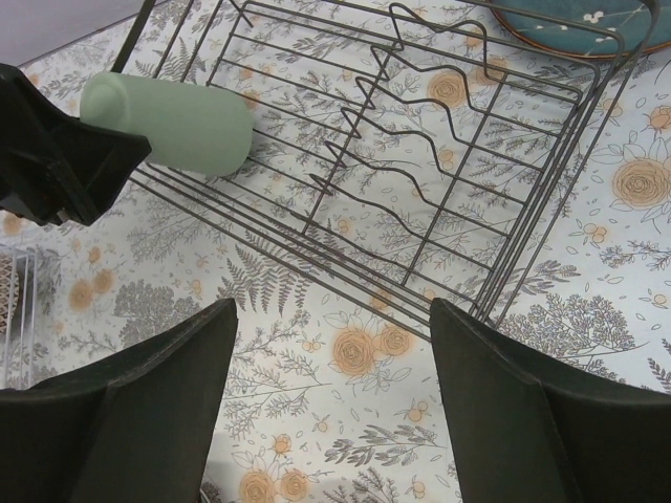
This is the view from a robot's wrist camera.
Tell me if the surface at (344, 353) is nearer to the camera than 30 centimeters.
No
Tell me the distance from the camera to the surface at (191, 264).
46.6 centimeters
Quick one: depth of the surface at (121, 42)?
55.5 centimeters
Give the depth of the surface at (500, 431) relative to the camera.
8.6 centimeters
